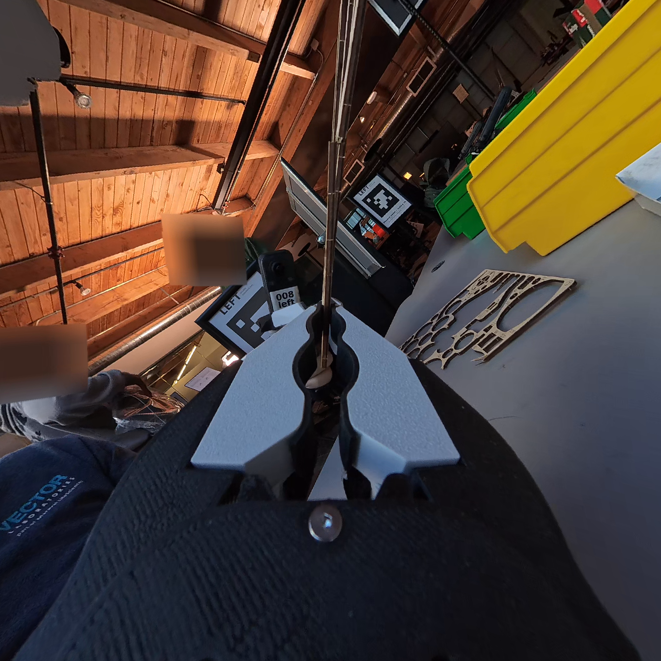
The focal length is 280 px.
Where along the depth axis is point [389, 459], counting from the camera in metres?
Looks like 0.07 m.
Compared with point [124, 358], is point [199, 602] closer to the camera?
Yes
Please report the distance between the lens and point [107, 428]. Report lengths in metres.
About 0.64 m.
Could you estimate how far point [4, 275] is from the camera in metres?
Its depth is about 2.86 m.
So how far away from us is point [317, 80] in this picture in metres?
Depth: 4.21 m.
